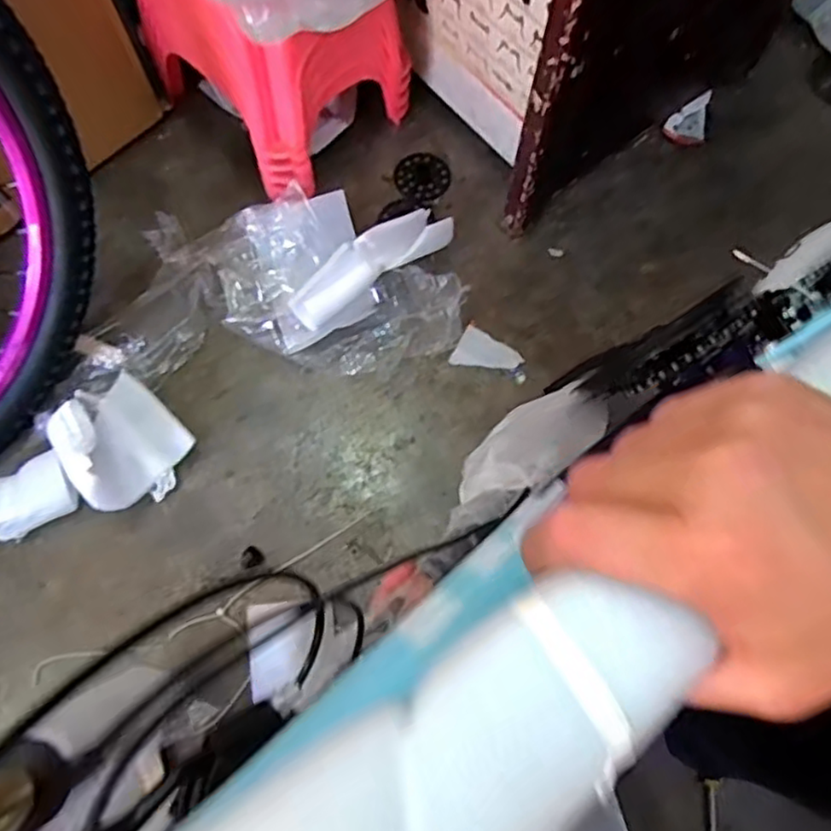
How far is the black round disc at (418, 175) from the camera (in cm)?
91.2
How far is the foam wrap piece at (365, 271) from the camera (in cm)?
79.4
